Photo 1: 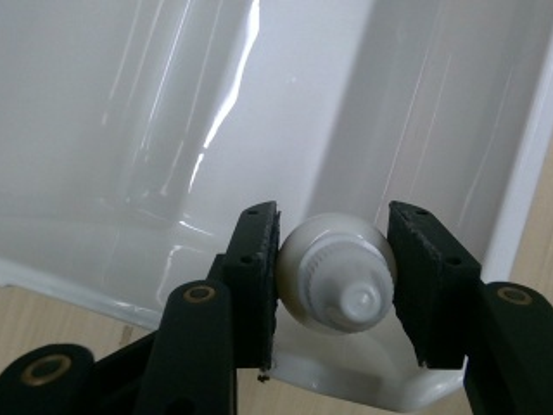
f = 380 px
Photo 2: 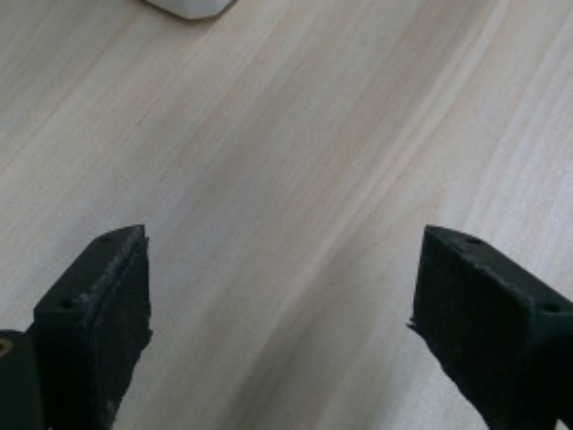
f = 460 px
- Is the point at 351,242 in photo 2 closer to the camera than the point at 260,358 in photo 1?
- No.
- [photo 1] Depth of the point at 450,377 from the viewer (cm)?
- ~7.7 cm.
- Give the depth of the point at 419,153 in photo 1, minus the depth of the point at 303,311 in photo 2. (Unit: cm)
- 8.8 cm.
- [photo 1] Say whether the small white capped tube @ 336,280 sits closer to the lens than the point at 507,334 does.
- No.
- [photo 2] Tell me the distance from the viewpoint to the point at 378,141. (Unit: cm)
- ~15.3 cm.
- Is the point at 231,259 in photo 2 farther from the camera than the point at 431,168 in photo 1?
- No.
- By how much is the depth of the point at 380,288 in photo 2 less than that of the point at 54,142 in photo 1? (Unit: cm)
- 10.5 cm.
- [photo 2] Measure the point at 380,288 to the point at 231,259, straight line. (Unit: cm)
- ~4.5 cm.
